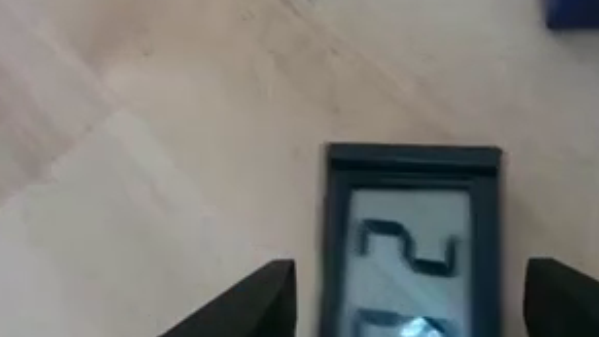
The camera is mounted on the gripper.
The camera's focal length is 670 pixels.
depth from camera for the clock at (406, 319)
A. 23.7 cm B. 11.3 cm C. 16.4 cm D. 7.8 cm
B
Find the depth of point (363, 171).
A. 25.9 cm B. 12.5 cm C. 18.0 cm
B
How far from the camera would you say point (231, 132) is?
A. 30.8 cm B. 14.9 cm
B
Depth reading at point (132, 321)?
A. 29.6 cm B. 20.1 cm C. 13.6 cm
C
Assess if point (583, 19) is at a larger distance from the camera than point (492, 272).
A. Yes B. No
A
